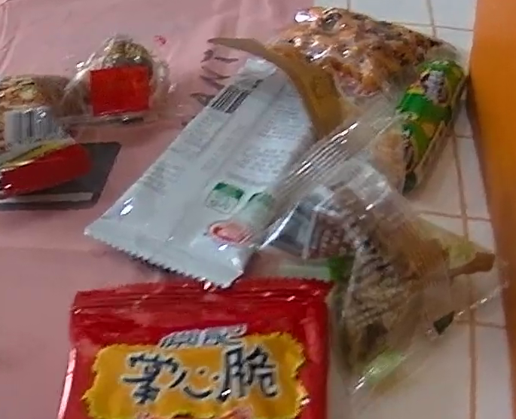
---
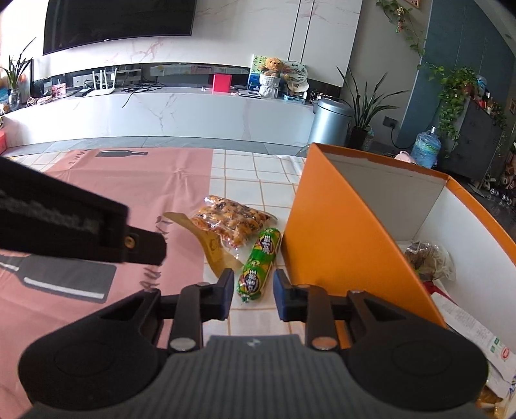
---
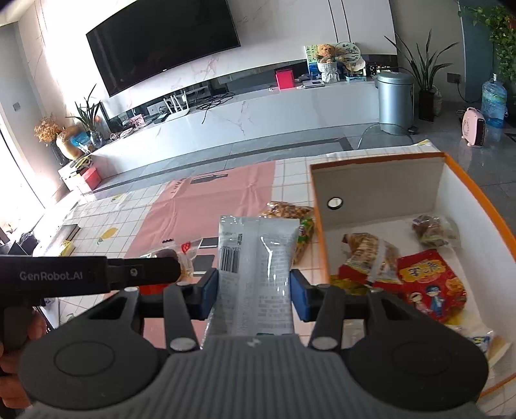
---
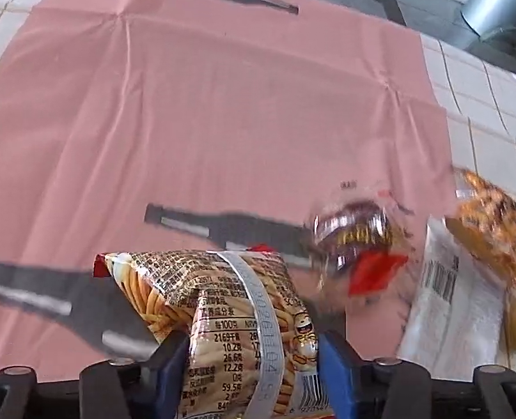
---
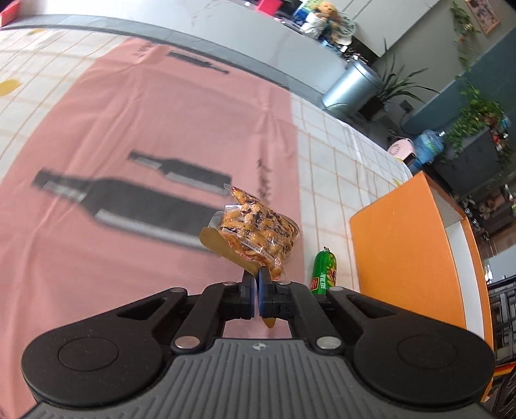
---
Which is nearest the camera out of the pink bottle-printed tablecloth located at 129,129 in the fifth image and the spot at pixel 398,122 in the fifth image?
the pink bottle-printed tablecloth located at 129,129 in the fifth image
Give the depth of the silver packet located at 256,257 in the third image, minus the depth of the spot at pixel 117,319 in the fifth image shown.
0.08 meters
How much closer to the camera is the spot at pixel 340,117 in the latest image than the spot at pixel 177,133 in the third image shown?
0.24 meters
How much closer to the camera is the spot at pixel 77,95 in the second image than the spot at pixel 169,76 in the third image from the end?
0.45 meters
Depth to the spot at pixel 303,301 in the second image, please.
0.10 meters
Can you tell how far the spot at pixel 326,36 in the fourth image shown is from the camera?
0.35 meters
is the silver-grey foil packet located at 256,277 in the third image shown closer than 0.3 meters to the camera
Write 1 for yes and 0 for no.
1
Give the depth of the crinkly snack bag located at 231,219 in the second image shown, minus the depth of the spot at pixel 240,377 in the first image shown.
0.11 meters
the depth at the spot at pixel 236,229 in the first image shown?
0.21 meters
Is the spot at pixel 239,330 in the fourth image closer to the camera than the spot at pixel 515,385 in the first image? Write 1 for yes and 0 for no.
1
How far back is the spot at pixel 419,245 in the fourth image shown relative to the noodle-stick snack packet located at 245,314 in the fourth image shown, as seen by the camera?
0.12 meters
